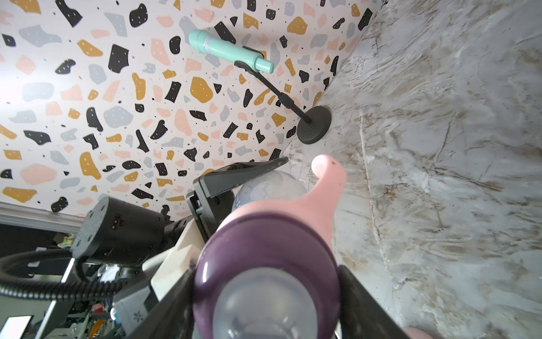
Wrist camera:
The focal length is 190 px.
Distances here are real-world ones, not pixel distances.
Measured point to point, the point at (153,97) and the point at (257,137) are 0.314 m apart.
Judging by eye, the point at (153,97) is 0.494 m from the camera.
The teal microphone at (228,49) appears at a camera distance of 0.394 m.
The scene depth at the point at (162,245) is 0.200 m.
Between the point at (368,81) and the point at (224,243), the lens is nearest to the point at (224,243).
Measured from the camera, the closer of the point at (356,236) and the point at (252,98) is the point at (356,236).
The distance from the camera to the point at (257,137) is 0.654 m.
